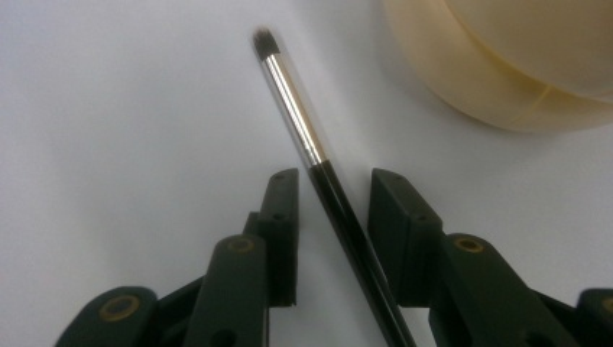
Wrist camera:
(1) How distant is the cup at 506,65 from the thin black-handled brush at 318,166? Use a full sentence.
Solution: The actual distance between the thin black-handled brush at 318,166 and the cup at 506,65 is close to 6.3 cm.
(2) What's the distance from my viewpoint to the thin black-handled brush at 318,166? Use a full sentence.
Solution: Seen from the camera, the thin black-handled brush at 318,166 lies at a depth of 11.3 cm.
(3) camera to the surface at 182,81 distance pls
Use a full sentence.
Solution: The z-distance from the camera to the surface at 182,81 is 11.8 cm.
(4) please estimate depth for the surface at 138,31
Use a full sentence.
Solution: The estimated depth of the surface at 138,31 from the camera is 11.9 cm.
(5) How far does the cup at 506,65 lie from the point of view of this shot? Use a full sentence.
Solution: The scene depth at the cup at 506,65 is 7.9 cm.
